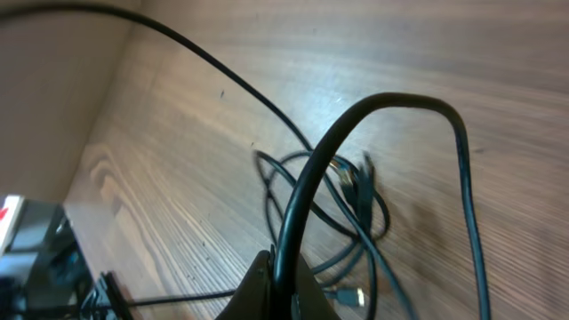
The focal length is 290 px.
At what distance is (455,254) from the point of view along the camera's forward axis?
8.89 inches

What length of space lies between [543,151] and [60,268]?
2.502 meters

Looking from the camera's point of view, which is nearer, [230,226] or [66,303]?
[230,226]

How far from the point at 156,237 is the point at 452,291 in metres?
0.440

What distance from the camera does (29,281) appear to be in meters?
2.048

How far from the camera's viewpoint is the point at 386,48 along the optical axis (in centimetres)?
30.0

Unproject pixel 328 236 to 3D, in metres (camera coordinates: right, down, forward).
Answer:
(0.048, 0.079, 0.296)

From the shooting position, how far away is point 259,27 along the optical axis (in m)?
0.436

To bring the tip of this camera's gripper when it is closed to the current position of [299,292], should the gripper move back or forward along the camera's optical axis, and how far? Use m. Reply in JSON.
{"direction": "back", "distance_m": 0.030}

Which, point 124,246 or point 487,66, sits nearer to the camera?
point 487,66

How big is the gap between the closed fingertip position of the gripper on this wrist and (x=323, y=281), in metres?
0.217

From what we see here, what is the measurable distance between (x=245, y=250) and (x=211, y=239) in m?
0.070

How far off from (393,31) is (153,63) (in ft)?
1.752

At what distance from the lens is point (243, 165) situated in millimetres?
395

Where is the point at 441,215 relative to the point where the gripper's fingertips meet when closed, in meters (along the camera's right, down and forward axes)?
(0.133, 0.012, 0.143)

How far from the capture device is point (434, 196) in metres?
0.244

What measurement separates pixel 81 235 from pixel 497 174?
0.830 m

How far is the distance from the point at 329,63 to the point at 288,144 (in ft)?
0.352

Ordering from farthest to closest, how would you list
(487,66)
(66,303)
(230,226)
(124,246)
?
(66,303), (124,246), (230,226), (487,66)

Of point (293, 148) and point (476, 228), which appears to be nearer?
point (476, 228)

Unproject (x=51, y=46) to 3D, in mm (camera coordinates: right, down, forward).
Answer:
(-543, -266, 672)

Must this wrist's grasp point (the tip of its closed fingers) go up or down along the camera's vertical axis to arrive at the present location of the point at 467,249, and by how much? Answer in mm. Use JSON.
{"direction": "down", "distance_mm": 35}

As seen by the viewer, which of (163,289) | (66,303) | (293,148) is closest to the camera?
(293,148)

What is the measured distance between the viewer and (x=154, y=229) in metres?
0.498

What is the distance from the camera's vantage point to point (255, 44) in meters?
0.433

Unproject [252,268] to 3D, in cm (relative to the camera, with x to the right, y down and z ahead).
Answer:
(-0.8, 3.0, 7.8)

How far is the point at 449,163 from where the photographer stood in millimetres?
242
